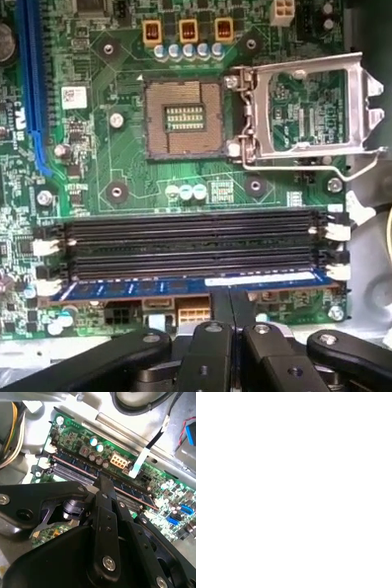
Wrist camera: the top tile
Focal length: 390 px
Tell me how far into the scene the processor socket at (x=181, y=115) sits, measured from the camera. In mm, please. Return JSON. Answer: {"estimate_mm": 207}
Distance of the spot at (x=253, y=164) from the lens (mm)? Return JSON. Answer: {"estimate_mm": 210}
Which has more distance from the camera: the spot at (x=188, y=357) or the raised silver bracket at (x=305, y=108)? Return JSON. Answer: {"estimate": "raised silver bracket at (x=305, y=108)"}
Estimate the distance between the camera and the ram at (x=130, y=289). In mm, please. Return JSON. Answer: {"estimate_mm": 194}
Estimate how far from the lens the spot at (x=325, y=133) is. In mm, please. Return JSON. Answer: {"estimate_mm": 209}
At what distance from the camera does the spot at (x=85, y=190) appear (mm)? Return JSON. Answer: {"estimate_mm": 211}
Estimate the camera's range to the spot at (x=208, y=278). In mm, please. Return JSON. Answer: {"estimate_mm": 204}
